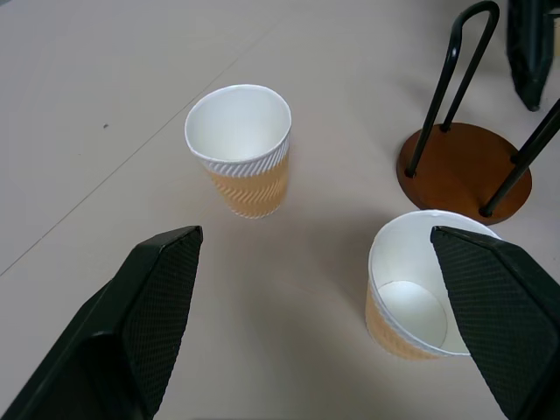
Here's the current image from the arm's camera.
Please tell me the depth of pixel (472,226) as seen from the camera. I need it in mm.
171 mm.
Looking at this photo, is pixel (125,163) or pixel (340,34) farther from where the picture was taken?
Pixel (340,34).
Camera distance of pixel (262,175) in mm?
231 mm.
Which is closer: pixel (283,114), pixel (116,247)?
Pixel (283,114).
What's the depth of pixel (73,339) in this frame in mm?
57 mm.
